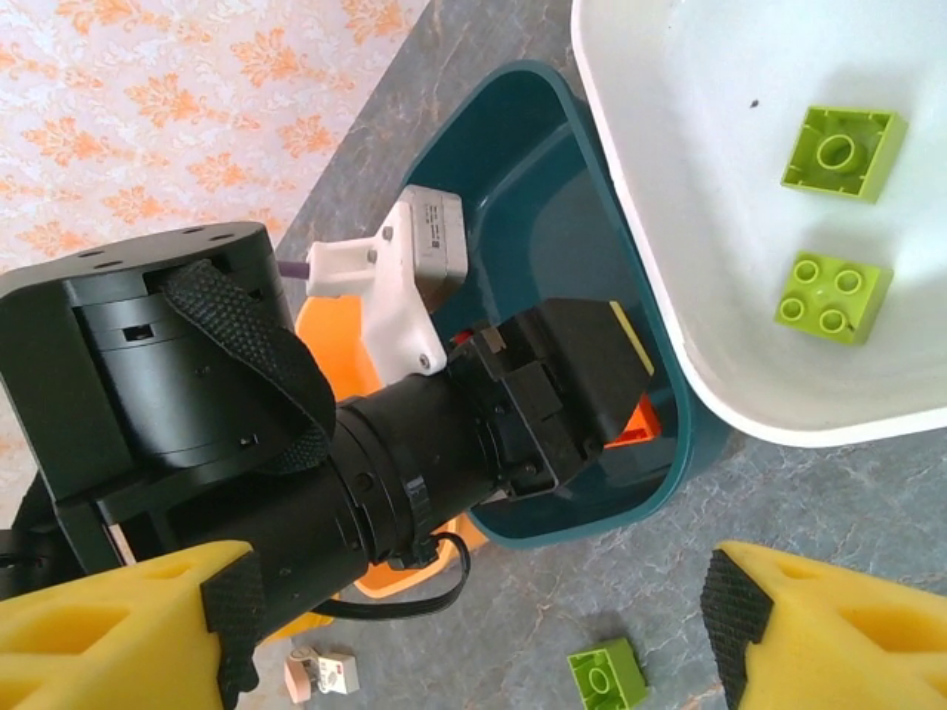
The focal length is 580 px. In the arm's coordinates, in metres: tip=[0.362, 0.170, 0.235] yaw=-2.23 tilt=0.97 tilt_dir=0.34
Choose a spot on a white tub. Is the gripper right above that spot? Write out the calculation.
White tub: pixel (710, 178)
Going straight down, the gripper lands at: (900, 439)
Error right in the image ≈ -0.074 m
Error up in the image ≈ 0.120 m
Image right, in the arm's axes = (cos(yaw), sin(yaw)) = (cos(-2.23), sin(-2.23)) = (-0.612, -0.790)
Image up, in the arm's axes = (-sin(yaw), cos(yaw)) = (0.790, -0.612)
Move = error right * image right + error up * image up = -0.074 * (-0.612, -0.790) + 0.120 * (0.790, -0.612) = (0.140, -0.015) m
Goal = tip + move = (0.362, 0.170) + (0.140, -0.015) = (0.502, 0.155) m
Length of the move = sqrt(0.140^2 + (-0.015)^2) = 0.141 m
Lined up (within 0.02 m)? 0.141 >= 0.02, so no
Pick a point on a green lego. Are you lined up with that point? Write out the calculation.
Green lego: pixel (607, 679)
Going straight down, the gripper lands at: (900, 439)
Error right in the image ≈ -0.129 m
Error up in the image ≈ -0.143 m
Image right, in the arm's axes = (cos(yaw), sin(yaw)) = (cos(-2.23), sin(-2.23)) = (-0.612, -0.790)
Image up, in the arm's axes = (-sin(yaw), cos(yaw)) = (0.790, -0.612)
Move = error right * image right + error up * image up = -0.129 * (-0.612, -0.790) + (-0.143) * (0.790, -0.612) = (-0.034, 0.189) m
Goal = tip + move = (0.362, 0.170) + (-0.034, 0.189) = (0.328, 0.359) m
Length of the move = sqrt((-0.034)^2 + 0.189^2) = 0.192 m
Lined up (within 0.02 m)? 0.192 >= 0.02, so no
